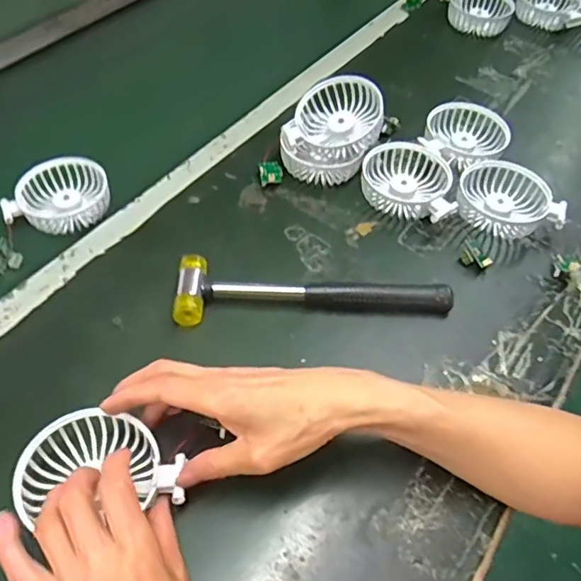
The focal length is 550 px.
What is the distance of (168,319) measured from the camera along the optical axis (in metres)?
0.47

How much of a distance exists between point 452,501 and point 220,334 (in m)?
0.22

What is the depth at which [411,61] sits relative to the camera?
29.26 inches

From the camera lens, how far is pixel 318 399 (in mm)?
344

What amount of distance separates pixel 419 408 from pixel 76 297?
1.013ft

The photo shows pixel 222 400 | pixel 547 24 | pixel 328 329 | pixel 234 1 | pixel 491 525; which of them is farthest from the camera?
pixel 234 1

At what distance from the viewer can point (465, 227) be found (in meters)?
0.54

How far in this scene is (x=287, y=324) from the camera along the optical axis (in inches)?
18.49

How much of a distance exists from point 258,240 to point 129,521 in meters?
0.30

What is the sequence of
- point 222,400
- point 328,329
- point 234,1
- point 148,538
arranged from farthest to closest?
point 234,1 > point 328,329 > point 222,400 > point 148,538

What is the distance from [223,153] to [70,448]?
35.7 centimetres

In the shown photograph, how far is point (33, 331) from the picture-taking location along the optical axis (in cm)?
46.0

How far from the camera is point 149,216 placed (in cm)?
55.1

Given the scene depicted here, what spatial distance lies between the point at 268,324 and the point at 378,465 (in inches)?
5.72

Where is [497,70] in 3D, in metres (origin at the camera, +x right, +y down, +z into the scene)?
(0.282, -0.299, 0.747)

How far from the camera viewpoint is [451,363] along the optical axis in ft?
1.50

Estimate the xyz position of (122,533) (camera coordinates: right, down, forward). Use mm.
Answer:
(-92, 133, 301)

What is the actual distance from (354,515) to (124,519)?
0.16 meters

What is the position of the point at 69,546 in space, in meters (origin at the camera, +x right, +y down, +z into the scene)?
(-0.124, 0.144, 0.308)

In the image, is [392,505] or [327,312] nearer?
[392,505]

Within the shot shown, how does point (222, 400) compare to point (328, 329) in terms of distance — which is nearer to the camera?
point (222, 400)

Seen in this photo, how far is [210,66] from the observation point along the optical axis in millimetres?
1346

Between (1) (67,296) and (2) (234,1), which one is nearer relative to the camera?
(1) (67,296)
